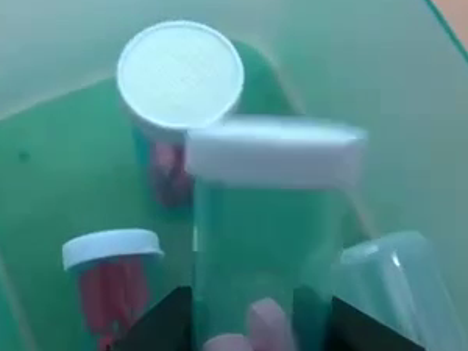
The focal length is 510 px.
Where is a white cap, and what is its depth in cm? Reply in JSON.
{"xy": [180, 69], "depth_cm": 11.6}
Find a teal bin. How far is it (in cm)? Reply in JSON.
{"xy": [27, 150], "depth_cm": 17.3}
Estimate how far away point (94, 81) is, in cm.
18.2
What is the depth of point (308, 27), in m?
0.195
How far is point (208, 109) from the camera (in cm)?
11.0
